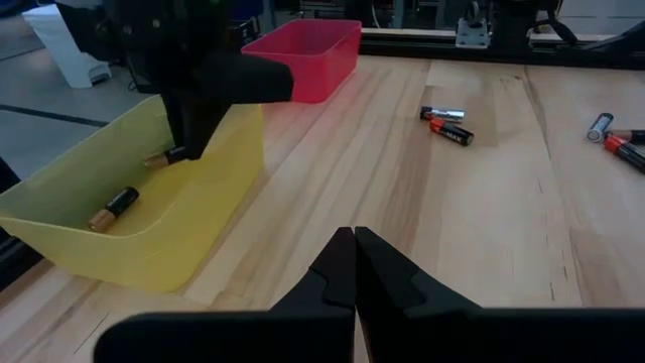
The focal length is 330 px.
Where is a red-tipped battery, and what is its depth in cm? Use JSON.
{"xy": [454, 132], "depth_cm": 35.0}
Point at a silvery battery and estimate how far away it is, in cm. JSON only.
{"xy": [599, 127], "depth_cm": 33.9}
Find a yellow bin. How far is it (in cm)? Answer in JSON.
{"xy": [146, 256], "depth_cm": 19.9}
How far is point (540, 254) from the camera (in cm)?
23.3
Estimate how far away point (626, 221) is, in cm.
25.3
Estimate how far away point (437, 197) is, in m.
0.288
